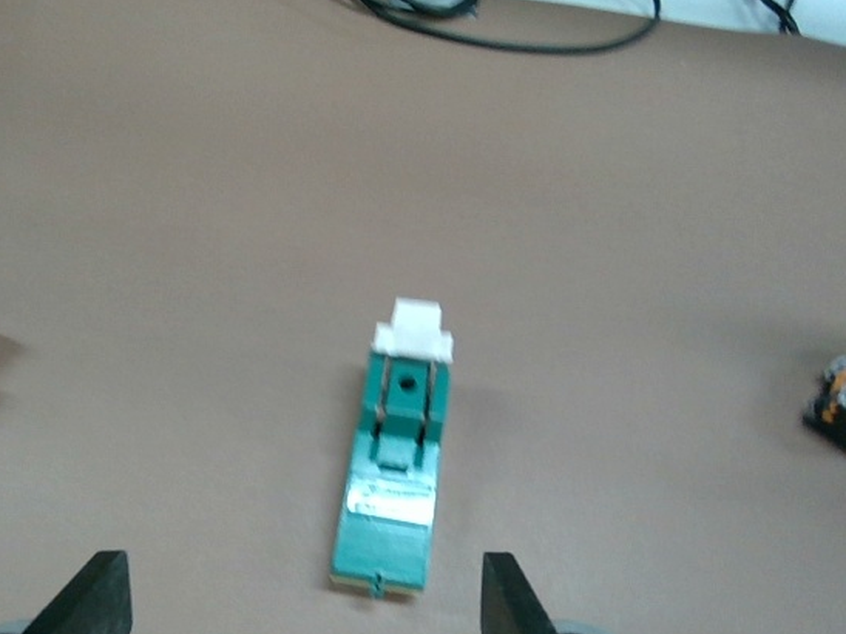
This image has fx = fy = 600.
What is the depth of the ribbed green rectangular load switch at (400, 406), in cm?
28.6
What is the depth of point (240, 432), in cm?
32.7
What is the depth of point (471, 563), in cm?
30.0
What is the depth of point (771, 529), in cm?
31.6
